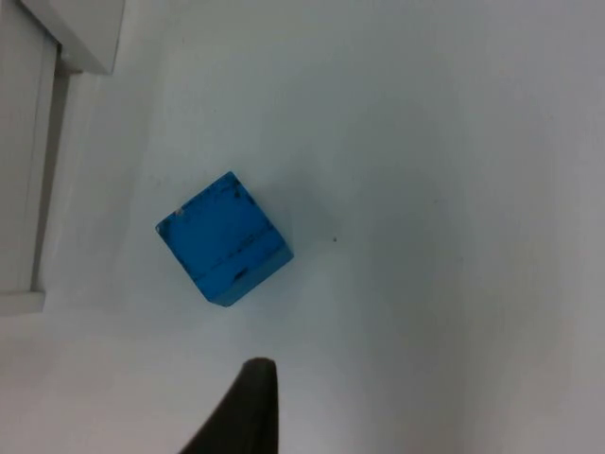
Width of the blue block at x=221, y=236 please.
48 mm

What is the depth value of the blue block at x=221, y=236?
290 mm

